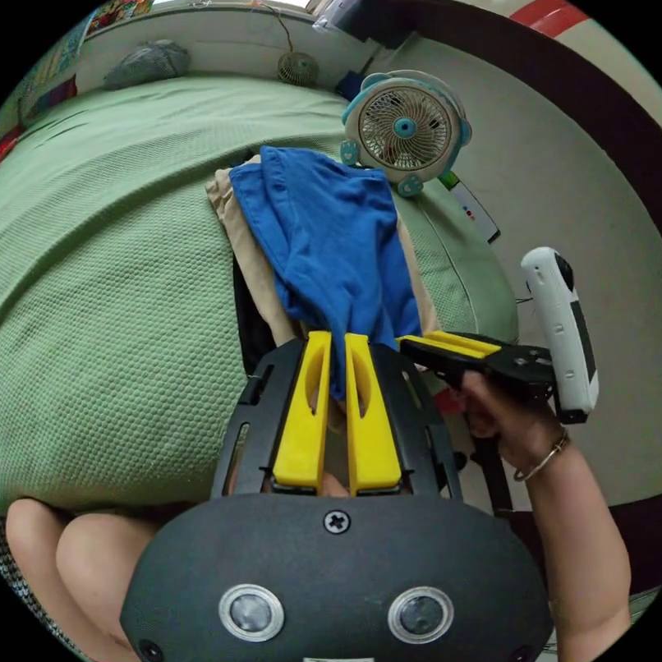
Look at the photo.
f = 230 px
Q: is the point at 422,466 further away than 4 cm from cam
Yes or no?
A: yes
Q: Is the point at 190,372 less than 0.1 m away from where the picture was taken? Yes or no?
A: no
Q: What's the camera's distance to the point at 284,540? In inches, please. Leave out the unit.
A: 1.6
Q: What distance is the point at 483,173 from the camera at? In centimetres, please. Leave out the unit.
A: 73.5
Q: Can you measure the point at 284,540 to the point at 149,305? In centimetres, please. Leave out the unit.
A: 28.4
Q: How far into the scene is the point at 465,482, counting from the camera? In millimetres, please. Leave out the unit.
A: 927
